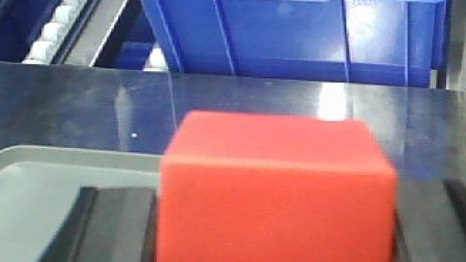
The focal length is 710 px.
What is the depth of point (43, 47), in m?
0.898
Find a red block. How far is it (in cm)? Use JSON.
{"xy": [277, 204], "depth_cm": 10.4}
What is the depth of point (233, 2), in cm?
74.5
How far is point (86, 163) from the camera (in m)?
0.704
